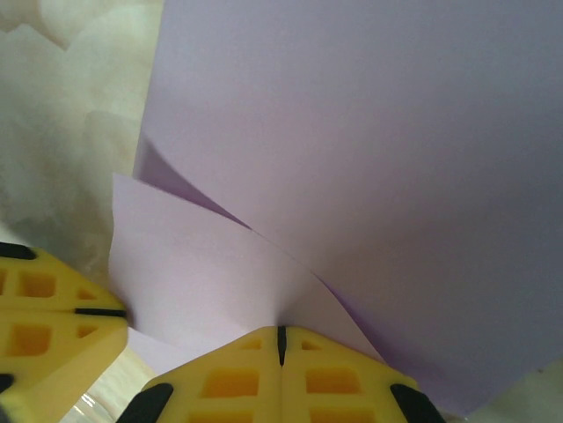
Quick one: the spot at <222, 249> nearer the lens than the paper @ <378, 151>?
No
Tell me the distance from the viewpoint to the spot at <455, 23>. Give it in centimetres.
Around 5.0 cm
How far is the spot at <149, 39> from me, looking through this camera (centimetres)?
Around 7.7 cm
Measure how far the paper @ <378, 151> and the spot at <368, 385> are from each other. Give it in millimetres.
Around 43 mm
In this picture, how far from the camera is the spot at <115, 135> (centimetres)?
Around 9.5 cm
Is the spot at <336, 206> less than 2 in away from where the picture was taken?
No
